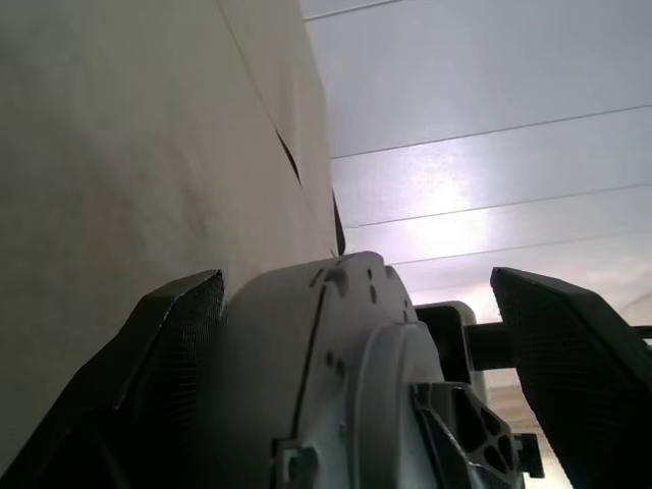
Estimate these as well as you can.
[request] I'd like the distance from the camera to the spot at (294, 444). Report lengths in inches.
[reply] Its depth is about 2.4in.
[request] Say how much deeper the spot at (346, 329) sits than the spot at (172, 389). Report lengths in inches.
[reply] It's 0.8in deeper.
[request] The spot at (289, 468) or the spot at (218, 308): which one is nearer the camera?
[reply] The spot at (289, 468) is closer to the camera.
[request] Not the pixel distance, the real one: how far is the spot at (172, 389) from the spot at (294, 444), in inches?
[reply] They're about 0.9in apart.
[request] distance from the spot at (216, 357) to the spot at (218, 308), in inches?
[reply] Roughly 0.6in in a straight line.
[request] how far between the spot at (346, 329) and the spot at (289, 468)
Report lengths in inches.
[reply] The distance is about 1.3in.
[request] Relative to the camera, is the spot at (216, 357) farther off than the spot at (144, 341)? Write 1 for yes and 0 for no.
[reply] 1
